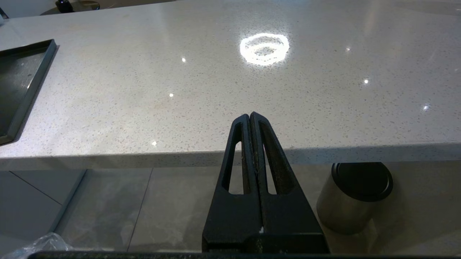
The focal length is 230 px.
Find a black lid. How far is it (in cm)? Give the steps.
Pixel: (362, 179)
Edges: (335, 182), (392, 181)
Apparent size = sqrt((392 - 335)^2 + (182 - 181)^2) = 57 px
Actual size: about 19.6 cm
Depth = focal length * actual size / apparent size = 230 * 19.6 / 57 = 79.1 cm
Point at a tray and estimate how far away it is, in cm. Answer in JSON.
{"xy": [26, 59], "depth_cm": 54.6}
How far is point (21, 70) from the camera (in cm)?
51.3
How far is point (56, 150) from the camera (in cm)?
34.4
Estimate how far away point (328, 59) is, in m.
0.42
